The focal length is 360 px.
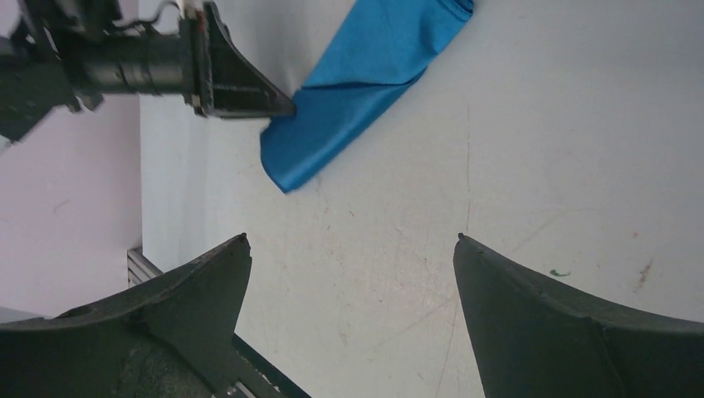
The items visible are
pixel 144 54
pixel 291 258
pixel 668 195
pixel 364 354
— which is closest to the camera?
pixel 668 195

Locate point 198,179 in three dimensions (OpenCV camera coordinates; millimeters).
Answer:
(-244, -31, 557)

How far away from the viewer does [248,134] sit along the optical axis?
459 mm

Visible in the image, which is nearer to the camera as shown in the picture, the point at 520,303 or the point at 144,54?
the point at 520,303

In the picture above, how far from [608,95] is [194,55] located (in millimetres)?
330

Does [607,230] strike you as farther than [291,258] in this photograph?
No

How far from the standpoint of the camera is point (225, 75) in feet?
1.127

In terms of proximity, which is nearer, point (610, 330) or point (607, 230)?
point (610, 330)

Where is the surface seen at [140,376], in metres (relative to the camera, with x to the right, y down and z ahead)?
(-0.044, 0.036, 0.072)

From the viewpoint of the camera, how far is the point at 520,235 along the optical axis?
0.258 m

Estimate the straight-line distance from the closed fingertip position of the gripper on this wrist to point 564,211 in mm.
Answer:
167

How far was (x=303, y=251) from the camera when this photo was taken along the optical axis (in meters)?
0.415

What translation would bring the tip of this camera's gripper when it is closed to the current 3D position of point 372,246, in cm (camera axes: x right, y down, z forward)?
(1.8, 2.9, 19.8)

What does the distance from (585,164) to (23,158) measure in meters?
0.837

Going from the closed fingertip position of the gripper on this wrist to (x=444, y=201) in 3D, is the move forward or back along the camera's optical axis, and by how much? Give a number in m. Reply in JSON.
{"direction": "forward", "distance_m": 0.145}

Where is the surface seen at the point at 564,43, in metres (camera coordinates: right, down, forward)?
(0.135, -0.100, 0.228)

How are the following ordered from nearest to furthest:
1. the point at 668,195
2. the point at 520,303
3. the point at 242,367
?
the point at 520,303, the point at 668,195, the point at 242,367

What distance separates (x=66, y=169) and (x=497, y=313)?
0.833 m

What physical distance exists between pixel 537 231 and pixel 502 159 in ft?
0.186

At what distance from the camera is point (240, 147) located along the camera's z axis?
47.4cm

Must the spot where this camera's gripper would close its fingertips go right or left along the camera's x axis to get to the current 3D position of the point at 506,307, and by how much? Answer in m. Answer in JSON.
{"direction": "right", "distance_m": 0.043}

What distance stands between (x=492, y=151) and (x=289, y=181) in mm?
209

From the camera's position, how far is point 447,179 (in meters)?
0.290

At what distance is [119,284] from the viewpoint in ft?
2.734

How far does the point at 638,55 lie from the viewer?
20.5 cm

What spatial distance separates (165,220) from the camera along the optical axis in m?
0.655

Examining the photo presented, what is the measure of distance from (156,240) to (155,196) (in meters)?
0.089
